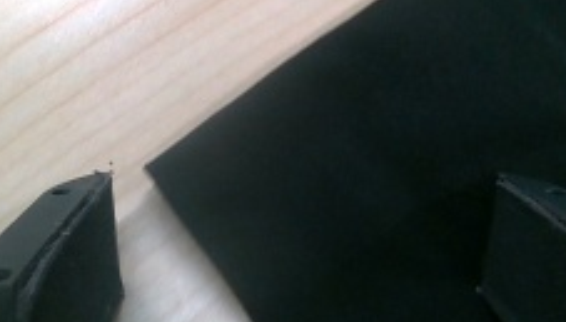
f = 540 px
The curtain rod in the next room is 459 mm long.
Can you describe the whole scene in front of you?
A pale surface with visible wood grain fills the left side of the view, and a black, fabric-like sheet covers much of the rest. The dark fingers of my gripper come in at the lower left and lower right edges. The picture is somewhat blurry, and no other objects stand out.
Report the point-to-point distance between the surface at (200, 205) and the cloth at (517, 126). Reply in plain English.
The Euclidean distance from the surface at (200, 205) to the cloth at (517, 126) measures 8.5 centimetres.
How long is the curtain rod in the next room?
The curtain rod in the next room is 459 mm long.
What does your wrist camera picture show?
It shows a black, flat piece of what looks like cloth with one corner pointing left, lying on a pale wooden surface between two dark gripper fingers.
